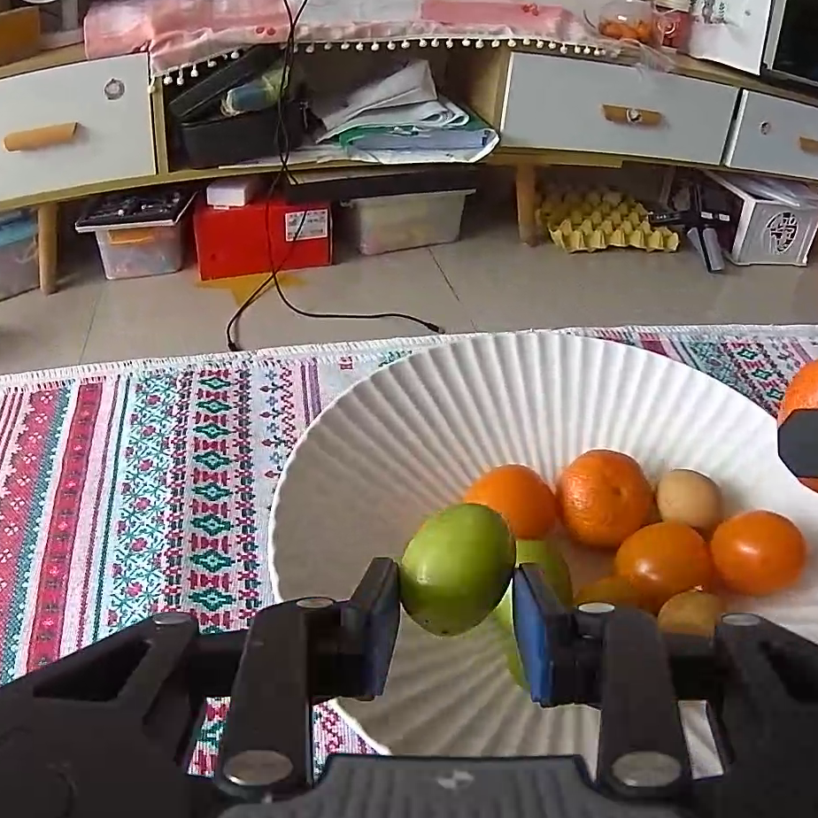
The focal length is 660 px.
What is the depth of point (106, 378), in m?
0.303
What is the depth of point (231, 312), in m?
0.944
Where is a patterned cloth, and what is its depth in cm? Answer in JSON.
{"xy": [38, 512], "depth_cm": 23.8}
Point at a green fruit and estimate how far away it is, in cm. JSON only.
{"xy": [456, 567], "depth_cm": 14.4}
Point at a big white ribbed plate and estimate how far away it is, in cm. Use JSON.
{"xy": [402, 443], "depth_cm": 24.7}
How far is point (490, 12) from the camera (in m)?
0.897
